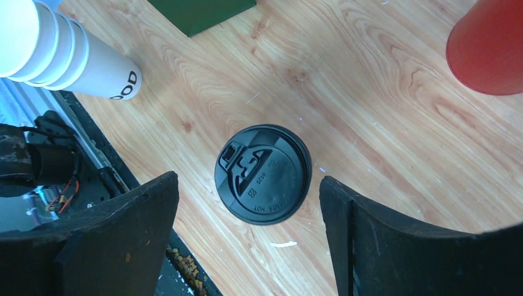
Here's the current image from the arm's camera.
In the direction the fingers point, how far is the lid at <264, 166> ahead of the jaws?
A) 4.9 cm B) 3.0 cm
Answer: A)
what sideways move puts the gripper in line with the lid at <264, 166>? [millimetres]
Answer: 10 mm right.
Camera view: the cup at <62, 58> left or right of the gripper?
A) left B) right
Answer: A)
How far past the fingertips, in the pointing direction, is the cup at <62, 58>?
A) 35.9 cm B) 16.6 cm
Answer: B)
